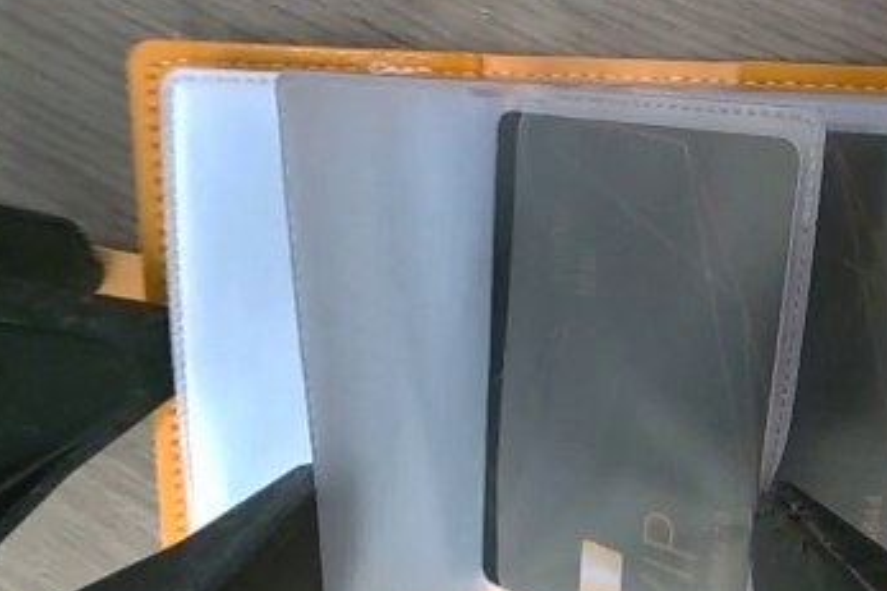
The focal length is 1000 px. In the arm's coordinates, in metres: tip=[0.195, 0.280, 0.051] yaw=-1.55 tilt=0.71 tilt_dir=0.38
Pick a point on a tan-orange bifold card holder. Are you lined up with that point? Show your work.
Tan-orange bifold card holder: at (313, 180)
Where the gripper would land, going straight down: (567, 470)
Error right in the picture: about -0.021 m
Error up in the picture: about 0.046 m
Picture right, in the arm's axes = (cos(yaw), sin(yaw)) = (cos(-1.55), sin(-1.55)) = (0.021, -1.000)
Picture up, in the arm's axes = (-sin(yaw), cos(yaw)) = (1.000, 0.021)
Move = error right * picture right + error up * picture up = -0.021 * (0.021, -1.000) + 0.046 * (1.000, 0.021) = (0.046, 0.022) m
New position = tip + move = (0.195, 0.280) + (0.046, 0.022) = (0.241, 0.302) m
Distance to move = sqrt(0.046^2 + 0.022^2) = 0.051 m
Lined up (within 0.02 m)? 0.051 >= 0.02, so no
